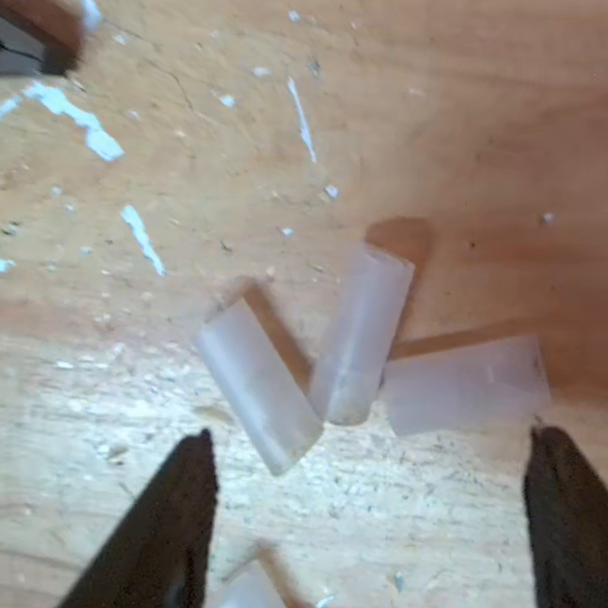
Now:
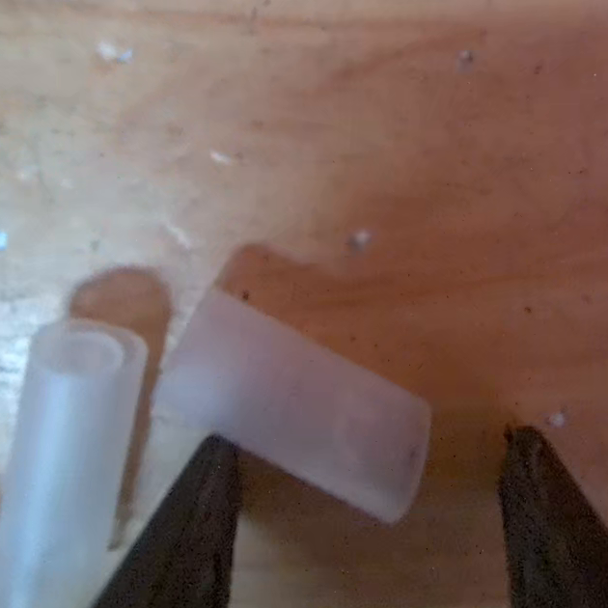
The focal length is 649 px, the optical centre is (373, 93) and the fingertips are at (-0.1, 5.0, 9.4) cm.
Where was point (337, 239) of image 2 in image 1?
[533, 216]
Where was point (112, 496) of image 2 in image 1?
[387, 352]
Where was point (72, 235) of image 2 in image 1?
[374, 195]
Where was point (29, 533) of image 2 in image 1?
[344, 359]
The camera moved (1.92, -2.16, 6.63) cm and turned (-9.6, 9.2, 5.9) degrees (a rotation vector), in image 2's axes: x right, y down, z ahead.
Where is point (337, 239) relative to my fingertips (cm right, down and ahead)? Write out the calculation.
Match in image 1: (533, 216)
Lens distortion: small
Corrected for the turn = (533, 216) rotated by (9.6, -9.2, -5.9) degrees = (430, 93)
Shift in y = 93 − 239 = -146 px
Pixels from centre = 93 − 93 = 0 px
Depth = (focal length × move down − pixels from centre × move ahead) ÷ shift = (649 × (-2.16) − 0 × 6.63) ÷ (-146) = (-1401.84 − 0) ÷ (-146) = -1401.84 ÷ (-146) = 9.6 cm
Right of the camera ≈ -0.5 cm
Down from the camera ≈ 2.0 cm
From the fingertips = (right, down, depth) − fingertips = (-0.5, 2.0, 9.6) − (-0.1, 5.0, 9.4) = (-0.4, -3.0, 0.2) cm
Would the fingertips close on that exact spot? no
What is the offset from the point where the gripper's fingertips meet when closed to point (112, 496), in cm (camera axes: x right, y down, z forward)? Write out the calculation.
Match in image 1: (387, 352)
Lens distortion: small
Corrected for the turn = (387, 352) rotated by (9.6, -9.2, -5.9) degrees = (304, 237)
Shift in y = 237 − 496 = -259 px
Pixels from centre = 237 − 93 = 144 px
Depth = (focal length × move down − pixels from centre × move ahead) ÷ shift = (649 × (-2.16) − 144 × 6.63) ÷ (-259) = (-1401.84 − 954.72) ÷ (-259) = -2356.56 ÷ (-259) = 9.1 cm
Right of the camera ≈ -3.7 cm
Down from the camera ≈ 5.3 cm
From the fingertips = (right, down, depth) − fingertips = (-3.7, 5.3, 9.1) − (-0.1, 5.0, 9.4) = (-3.6, 0.3, -0.3) cm
Would the fingertips close on that exact spot? maybe
